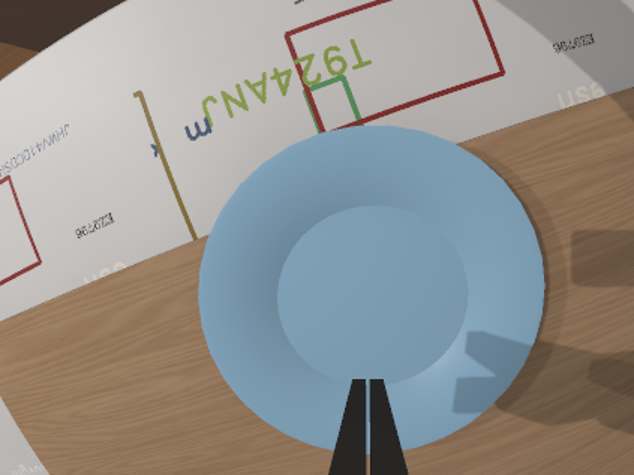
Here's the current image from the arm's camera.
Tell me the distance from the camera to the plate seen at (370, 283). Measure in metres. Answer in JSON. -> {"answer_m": 0.210}
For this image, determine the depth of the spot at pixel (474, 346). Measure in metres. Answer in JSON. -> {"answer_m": 0.209}
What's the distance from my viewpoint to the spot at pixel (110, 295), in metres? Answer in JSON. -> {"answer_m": 0.223}
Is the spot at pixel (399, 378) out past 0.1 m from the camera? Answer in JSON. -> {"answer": true}
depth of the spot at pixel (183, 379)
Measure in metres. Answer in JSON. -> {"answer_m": 0.230}
